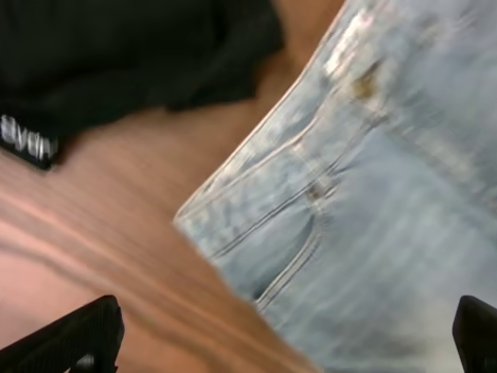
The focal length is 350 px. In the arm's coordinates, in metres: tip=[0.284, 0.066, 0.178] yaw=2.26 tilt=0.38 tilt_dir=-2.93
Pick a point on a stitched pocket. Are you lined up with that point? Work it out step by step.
Stitched pocket: pixel (281, 238)
Where the gripper would land: (248, 205)
Error right in the image ≈ 0.026 m
Error up in the image ≈ -0.029 m
Image right, in the arm's axes = (cos(yaw), sin(yaw)) = (cos(2.26), sin(2.26)) = (-0.636, 0.772)
Image up, in the arm's axes = (-sin(yaw), cos(yaw)) = (-0.772, -0.636)
Move = error right · image right + error up · image up = 0.026 · (-0.636, 0.772) + (-0.029) · (-0.772, -0.636) = (0.006, 0.039) m
New position = tip + move = (0.284, 0.066) + (0.006, 0.039) = (0.290, 0.105) m
Length of the move = √(0.006² + 0.039²) = 0.039 m
Lined up (within 0.02 m)? 0.039 ≥ 0.02, so no
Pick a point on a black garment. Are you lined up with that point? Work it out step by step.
Black garment: pixel (110, 53)
Where the gripper would land: (248, 205)
Error right in the image ≈ -0.080 m
Error up in the image ≈ 0.097 m
Image right, in the arm's axes = (cos(yaw), sin(yaw)) = (cos(2.26), sin(2.26)) = (-0.636, 0.772)
Image up, in the arm's axes = (-sin(yaw), cos(yaw)) = (-0.772, -0.636)
Move = error right · image right + error up · image up = -0.080 · (-0.636, 0.772) + 0.097 · (-0.772, -0.636) = (-0.024, -0.123) m
New position = tip + move = (0.284, 0.066) + (-0.024, -0.123) = (0.260, -0.057) m
Length of the move = √((-0.024)² + (-0.123)²) = 0.125 m
Lined up (within 0.02 m)? 0.125 ≥ 0.02, so no
